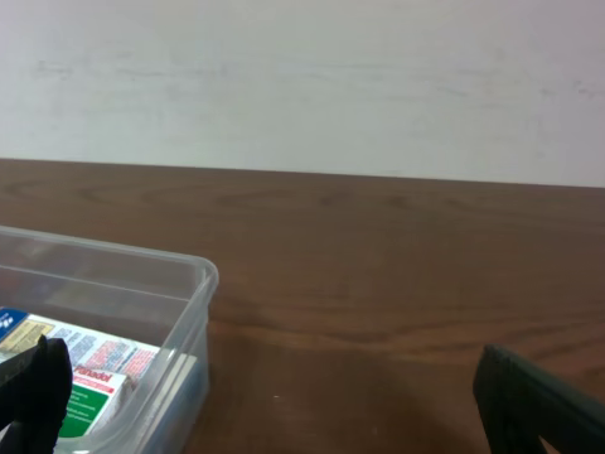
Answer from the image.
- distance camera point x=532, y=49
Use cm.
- 51.6 centimeters
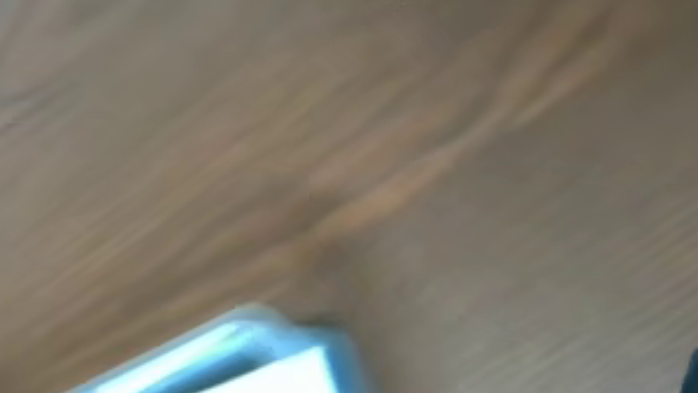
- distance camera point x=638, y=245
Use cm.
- 35.6 centimeters
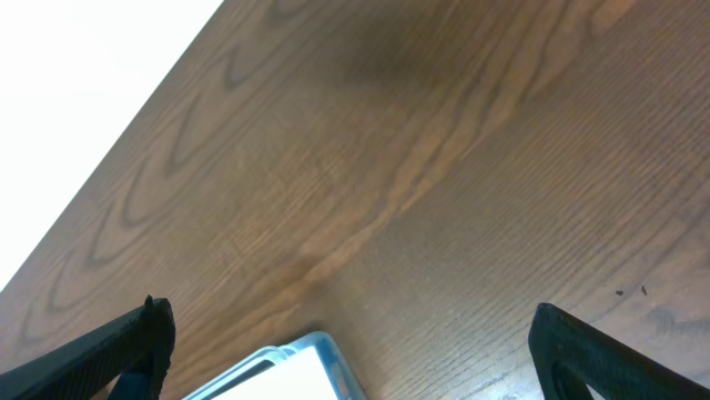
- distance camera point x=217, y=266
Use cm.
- 42.3 centimeters
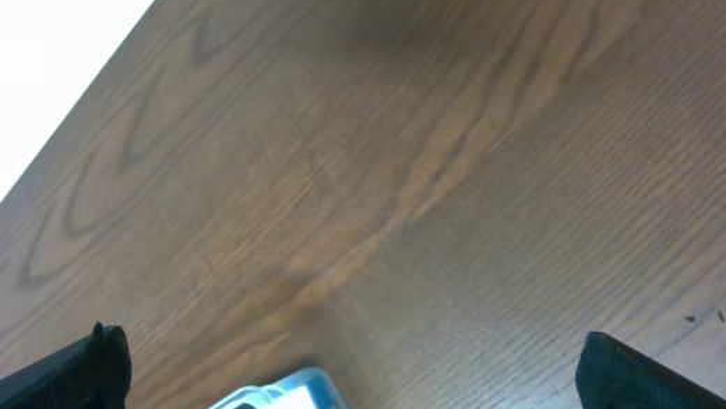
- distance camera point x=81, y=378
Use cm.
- 7.9 centimeters
